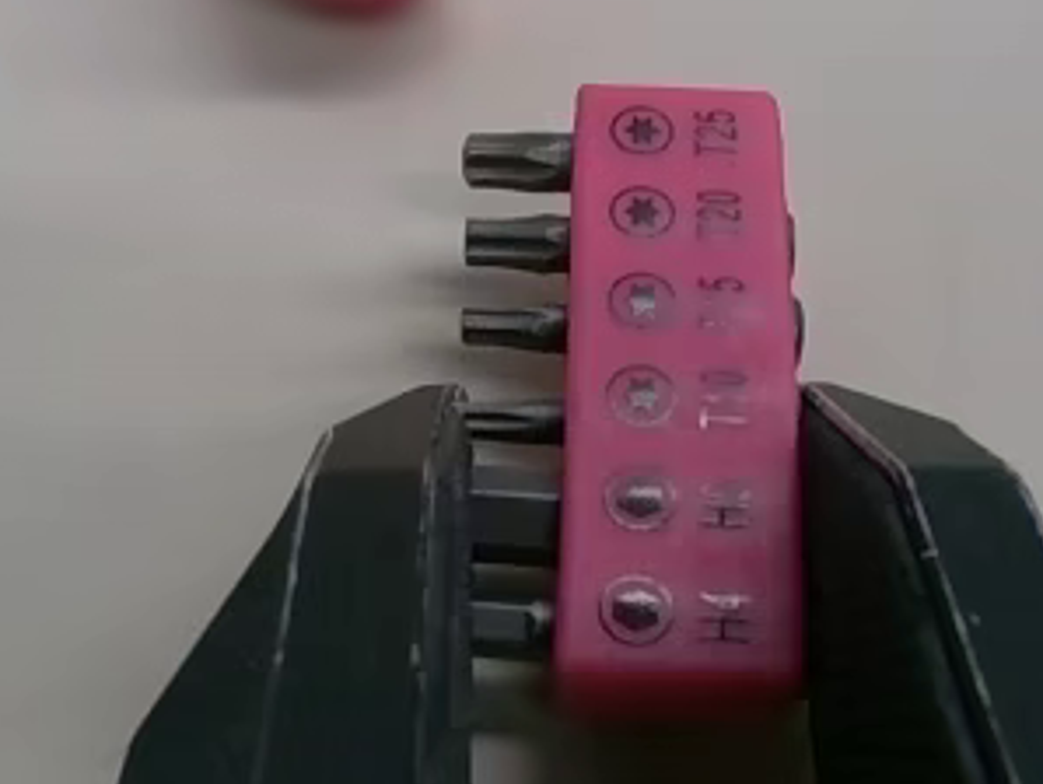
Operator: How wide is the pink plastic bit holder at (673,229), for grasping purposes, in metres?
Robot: 0.016 m
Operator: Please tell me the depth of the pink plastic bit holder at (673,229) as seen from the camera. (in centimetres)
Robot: 9.8 cm
